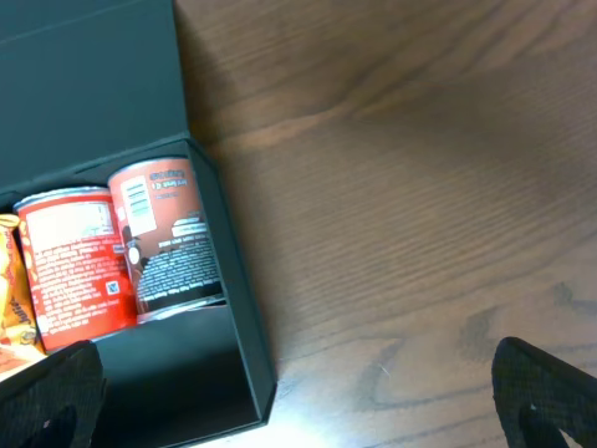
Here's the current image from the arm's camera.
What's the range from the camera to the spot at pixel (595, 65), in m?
about 0.337 m
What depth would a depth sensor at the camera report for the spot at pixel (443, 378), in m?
about 0.312 m
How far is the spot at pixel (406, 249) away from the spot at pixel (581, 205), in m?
about 0.145 m
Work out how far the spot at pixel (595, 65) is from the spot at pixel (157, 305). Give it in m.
about 0.392 m
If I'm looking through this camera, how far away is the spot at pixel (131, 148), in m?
about 0.251 m
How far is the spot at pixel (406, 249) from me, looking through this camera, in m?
about 0.323 m
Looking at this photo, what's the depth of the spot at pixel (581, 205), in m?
about 0.324 m
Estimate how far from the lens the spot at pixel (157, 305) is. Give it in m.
about 0.250 m
